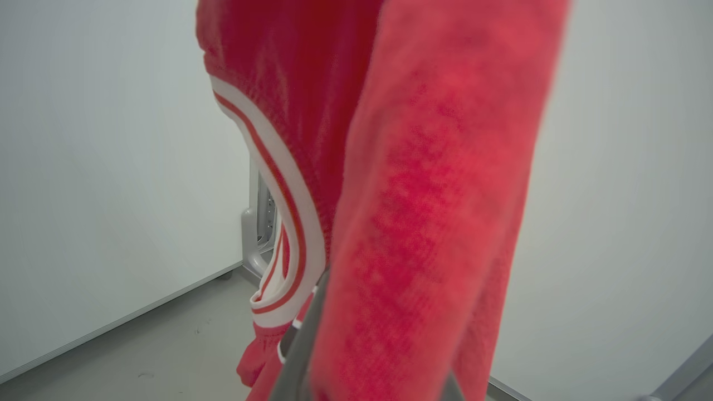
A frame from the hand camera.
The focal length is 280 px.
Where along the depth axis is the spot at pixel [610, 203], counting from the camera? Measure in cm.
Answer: 42.6 cm
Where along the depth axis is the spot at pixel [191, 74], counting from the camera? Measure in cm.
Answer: 50.1 cm
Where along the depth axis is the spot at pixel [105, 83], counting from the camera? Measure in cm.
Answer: 40.7 cm
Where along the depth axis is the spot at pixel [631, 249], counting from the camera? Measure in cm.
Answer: 42.6 cm
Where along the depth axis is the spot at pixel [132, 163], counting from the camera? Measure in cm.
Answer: 47.6 cm
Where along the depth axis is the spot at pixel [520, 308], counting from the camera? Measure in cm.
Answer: 55.1 cm
